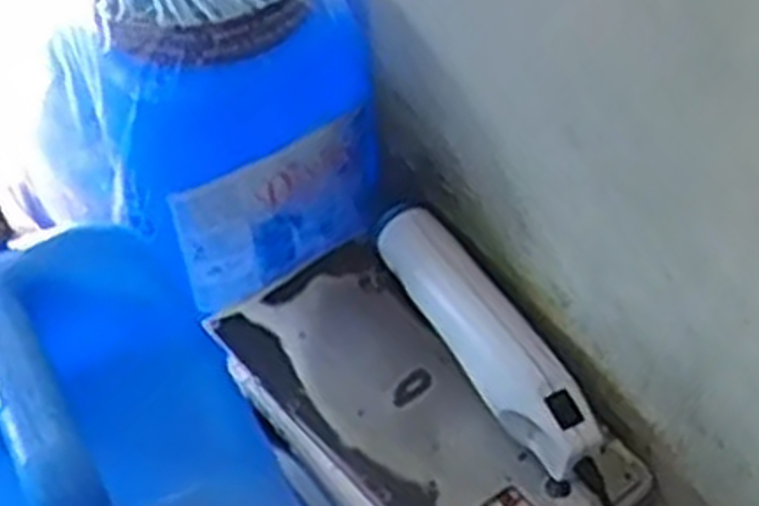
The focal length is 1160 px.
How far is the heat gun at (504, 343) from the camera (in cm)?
65.7
